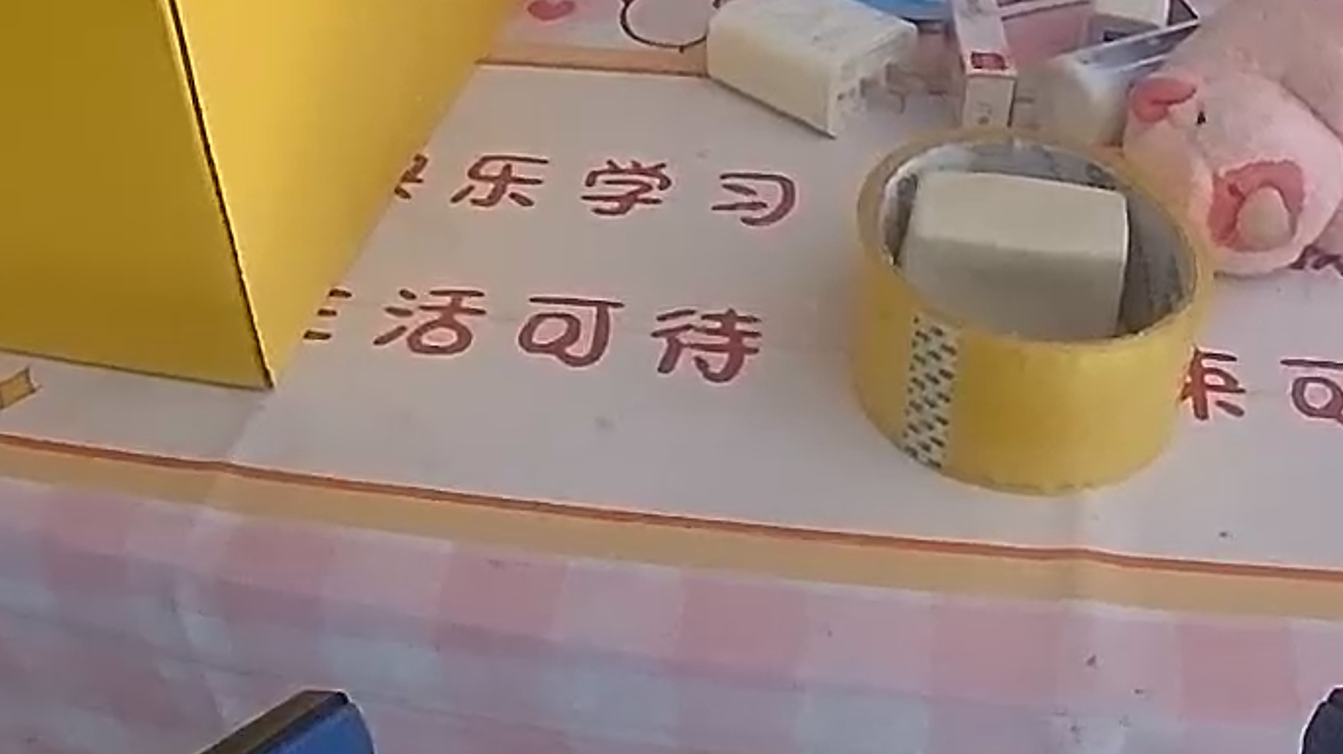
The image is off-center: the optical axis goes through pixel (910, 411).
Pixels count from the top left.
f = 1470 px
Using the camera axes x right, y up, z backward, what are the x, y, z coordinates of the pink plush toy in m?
(0.124, 0.064, -0.374)
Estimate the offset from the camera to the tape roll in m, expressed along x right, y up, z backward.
(0.036, -0.011, -0.326)
